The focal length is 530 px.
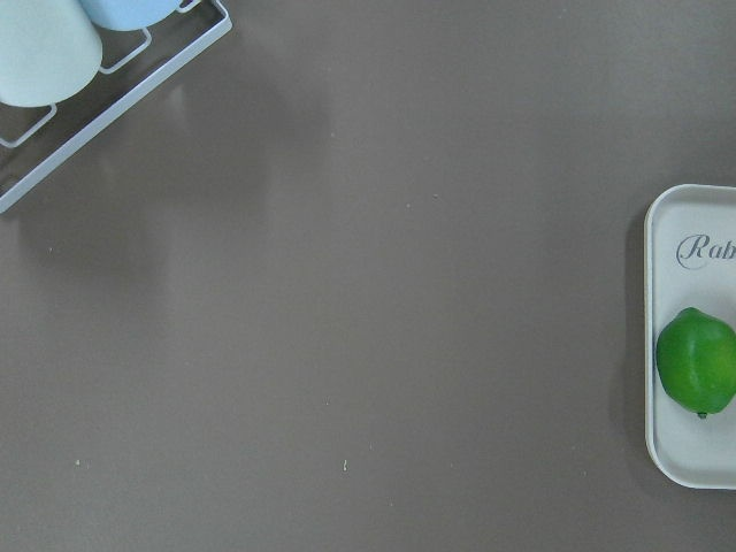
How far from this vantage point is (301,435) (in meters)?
0.38

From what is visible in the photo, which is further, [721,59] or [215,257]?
[721,59]

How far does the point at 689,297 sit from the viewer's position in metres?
0.40

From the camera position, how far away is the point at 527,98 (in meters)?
0.41

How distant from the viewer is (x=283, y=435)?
37.6cm

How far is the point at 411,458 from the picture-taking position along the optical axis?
377mm

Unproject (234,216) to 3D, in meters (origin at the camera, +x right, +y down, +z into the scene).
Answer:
(-0.099, -0.046, 0.394)

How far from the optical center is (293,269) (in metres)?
0.39

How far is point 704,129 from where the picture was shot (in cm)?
41.6

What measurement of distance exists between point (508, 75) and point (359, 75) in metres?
0.12

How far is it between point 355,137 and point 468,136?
8.6 centimetres

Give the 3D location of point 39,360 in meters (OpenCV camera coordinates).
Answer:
(-0.232, 0.057, 0.376)

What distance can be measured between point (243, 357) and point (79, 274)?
13.2 centimetres

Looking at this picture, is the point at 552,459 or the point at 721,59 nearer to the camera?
the point at 552,459

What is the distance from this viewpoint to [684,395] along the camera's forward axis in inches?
13.93

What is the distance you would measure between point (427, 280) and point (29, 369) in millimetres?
289

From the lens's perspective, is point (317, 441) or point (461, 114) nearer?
point (317, 441)

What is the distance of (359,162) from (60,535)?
0.33m

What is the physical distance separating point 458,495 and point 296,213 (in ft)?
0.76

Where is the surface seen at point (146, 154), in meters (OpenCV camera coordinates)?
(-0.165, -0.093, 0.398)

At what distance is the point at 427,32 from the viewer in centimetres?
41.7
